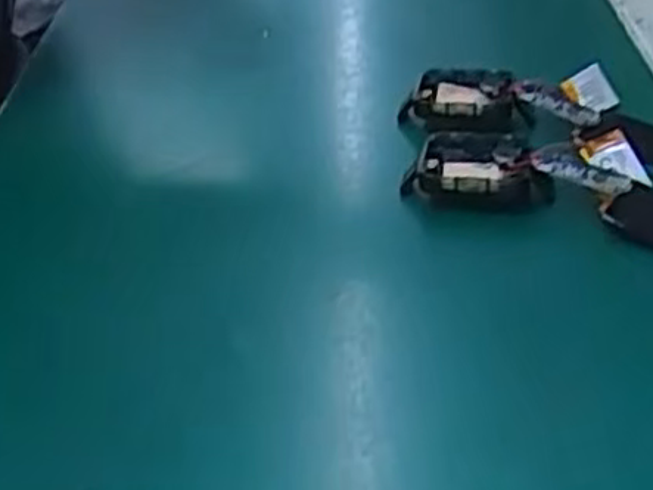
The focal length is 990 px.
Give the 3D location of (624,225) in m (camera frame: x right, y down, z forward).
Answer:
(0.100, -0.007, 0.338)

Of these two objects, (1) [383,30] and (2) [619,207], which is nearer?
(2) [619,207]

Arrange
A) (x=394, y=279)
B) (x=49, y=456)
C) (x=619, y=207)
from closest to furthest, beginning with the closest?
(x=619, y=207) < (x=394, y=279) < (x=49, y=456)

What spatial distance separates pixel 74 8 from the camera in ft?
3.680

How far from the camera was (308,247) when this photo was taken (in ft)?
1.465

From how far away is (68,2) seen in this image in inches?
43.93

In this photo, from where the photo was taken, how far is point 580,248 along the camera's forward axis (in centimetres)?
35.4

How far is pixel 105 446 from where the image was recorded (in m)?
0.488

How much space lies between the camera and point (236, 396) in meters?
0.475

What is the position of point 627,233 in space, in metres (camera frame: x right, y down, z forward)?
(0.101, -0.004, 0.339)

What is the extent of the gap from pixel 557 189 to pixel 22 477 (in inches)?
11.75

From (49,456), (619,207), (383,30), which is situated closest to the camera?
(619,207)

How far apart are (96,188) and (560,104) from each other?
0.207 meters

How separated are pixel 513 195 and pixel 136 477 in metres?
0.244

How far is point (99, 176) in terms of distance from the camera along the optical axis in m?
0.444

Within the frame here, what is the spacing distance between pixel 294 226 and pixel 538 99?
121mm

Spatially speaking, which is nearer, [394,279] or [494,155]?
[494,155]

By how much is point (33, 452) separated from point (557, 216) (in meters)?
0.286

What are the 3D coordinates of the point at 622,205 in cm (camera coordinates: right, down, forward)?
(10.0, -1.3, 34.0)

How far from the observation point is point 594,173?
0.353 metres

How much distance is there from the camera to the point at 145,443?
48.6cm
